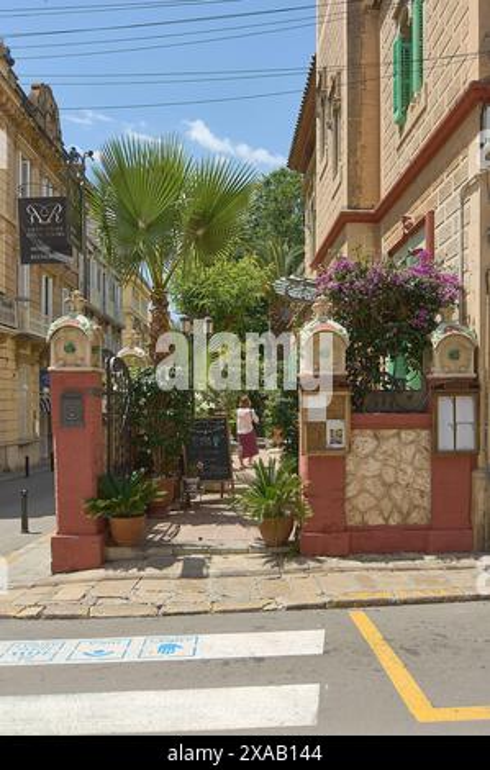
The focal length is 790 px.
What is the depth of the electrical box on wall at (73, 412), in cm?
913.3
